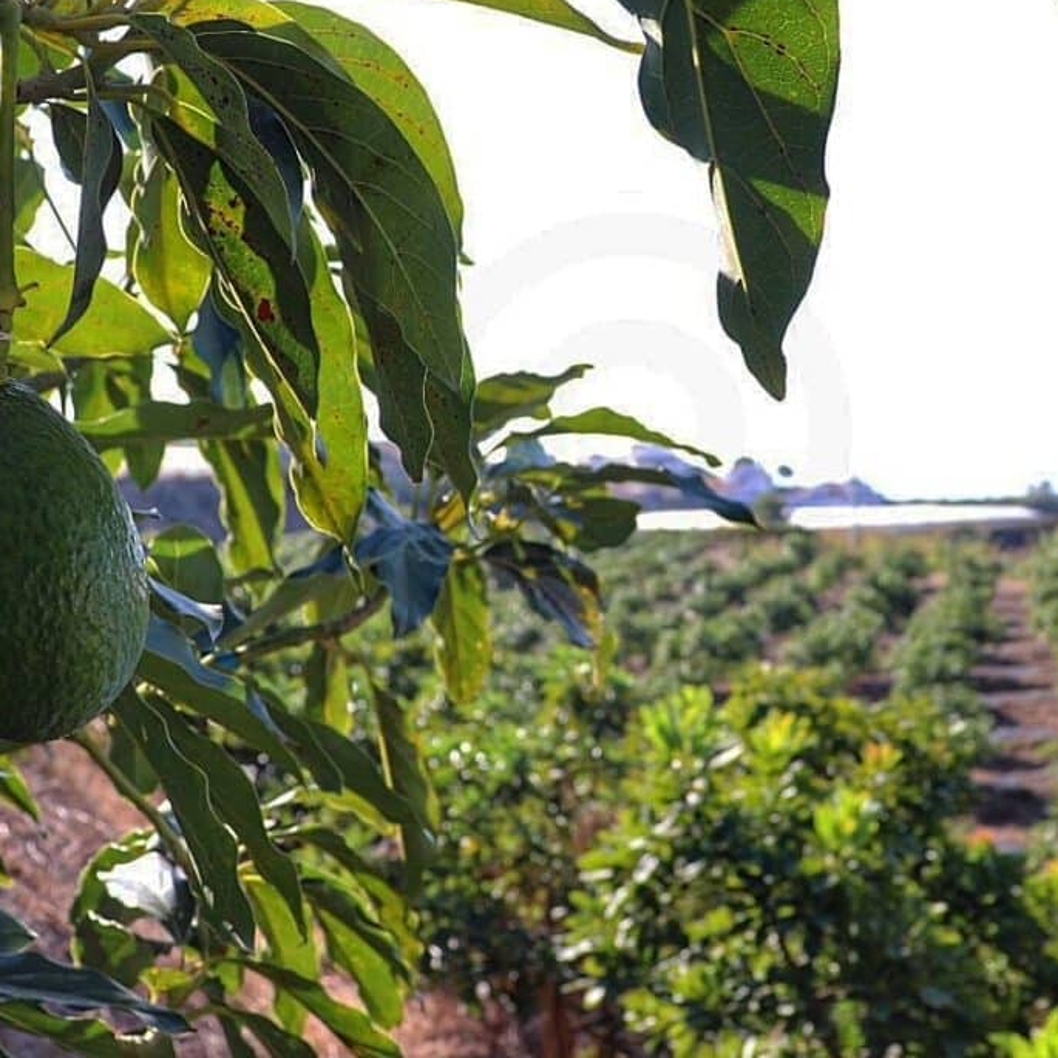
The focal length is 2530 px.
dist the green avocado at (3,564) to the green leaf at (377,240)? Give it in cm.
Approximately 15.0 centimeters.
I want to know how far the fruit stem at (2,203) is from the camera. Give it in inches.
Roughly 27.3 inches.
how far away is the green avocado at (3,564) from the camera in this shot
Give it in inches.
Roughly 28.9 inches.
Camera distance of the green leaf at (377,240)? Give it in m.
It's 0.781 meters away.
